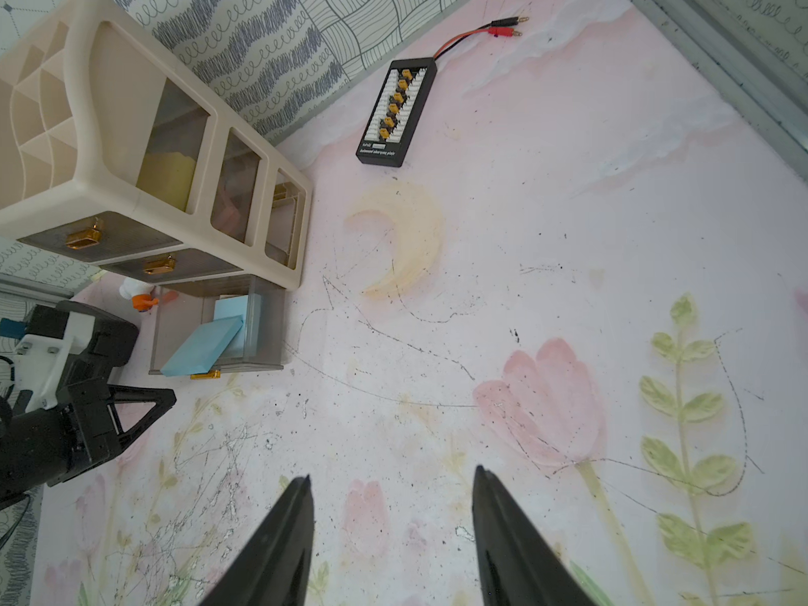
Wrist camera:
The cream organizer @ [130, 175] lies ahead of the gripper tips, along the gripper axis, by 9 in.
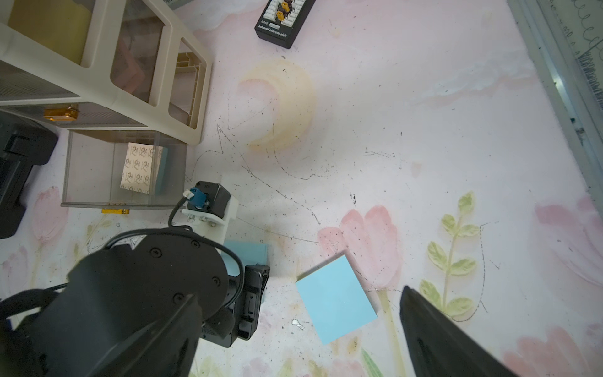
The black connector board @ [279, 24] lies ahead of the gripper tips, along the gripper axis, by 14 in.
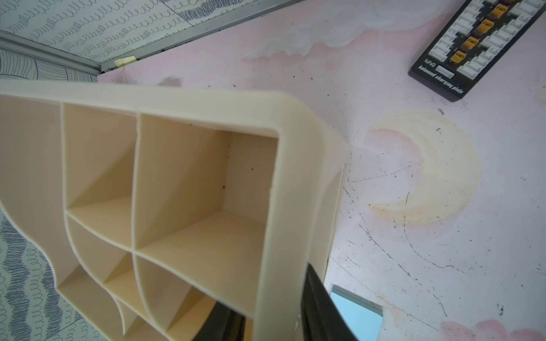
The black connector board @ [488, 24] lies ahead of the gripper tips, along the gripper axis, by 8 in.
